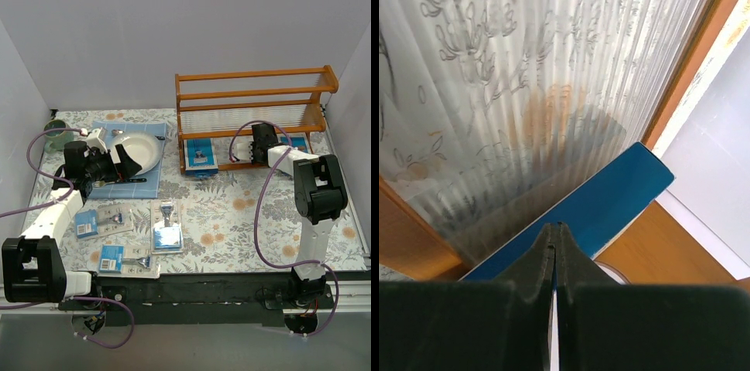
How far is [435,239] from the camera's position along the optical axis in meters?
0.111

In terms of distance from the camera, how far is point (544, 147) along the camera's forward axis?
16.9 cm

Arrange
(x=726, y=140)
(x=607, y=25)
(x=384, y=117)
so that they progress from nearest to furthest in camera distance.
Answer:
(x=384, y=117), (x=607, y=25), (x=726, y=140)

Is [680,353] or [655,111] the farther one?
[655,111]

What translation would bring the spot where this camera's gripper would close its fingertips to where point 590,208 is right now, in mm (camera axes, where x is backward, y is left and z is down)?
(-11, -18, -8)

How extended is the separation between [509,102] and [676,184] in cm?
38.9

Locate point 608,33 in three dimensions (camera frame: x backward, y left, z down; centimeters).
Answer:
(-12.9, -1.9, -6.5)

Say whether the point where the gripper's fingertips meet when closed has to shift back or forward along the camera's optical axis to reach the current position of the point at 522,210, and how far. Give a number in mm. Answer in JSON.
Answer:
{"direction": "forward", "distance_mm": 72}

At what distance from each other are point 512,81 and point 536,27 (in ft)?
0.068

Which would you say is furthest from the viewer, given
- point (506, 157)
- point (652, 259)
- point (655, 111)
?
point (652, 259)

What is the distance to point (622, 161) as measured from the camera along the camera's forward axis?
0.174 meters

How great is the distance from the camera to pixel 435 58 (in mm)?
84

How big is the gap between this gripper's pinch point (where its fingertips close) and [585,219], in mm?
18

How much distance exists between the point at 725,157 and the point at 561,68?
0.312m

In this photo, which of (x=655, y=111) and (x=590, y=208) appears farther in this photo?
(x=655, y=111)

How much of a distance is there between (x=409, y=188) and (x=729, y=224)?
423 millimetres

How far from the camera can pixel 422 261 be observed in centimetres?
11.8

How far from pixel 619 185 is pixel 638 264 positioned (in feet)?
0.461

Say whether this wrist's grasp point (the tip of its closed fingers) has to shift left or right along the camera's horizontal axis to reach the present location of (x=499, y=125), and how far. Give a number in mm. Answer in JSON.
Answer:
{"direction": "left", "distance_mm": 23}

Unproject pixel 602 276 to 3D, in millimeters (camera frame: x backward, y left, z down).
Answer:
(-84, -11, 25)

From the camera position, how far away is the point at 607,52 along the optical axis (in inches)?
5.52

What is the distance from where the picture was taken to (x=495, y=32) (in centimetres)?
9.1

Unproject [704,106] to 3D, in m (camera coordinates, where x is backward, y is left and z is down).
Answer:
(-0.350, -0.161, -0.091)

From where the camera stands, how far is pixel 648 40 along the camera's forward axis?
0.156 metres

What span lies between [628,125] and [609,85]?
0.243 ft

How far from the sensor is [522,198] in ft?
0.664

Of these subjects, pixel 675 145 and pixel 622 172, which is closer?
pixel 622 172
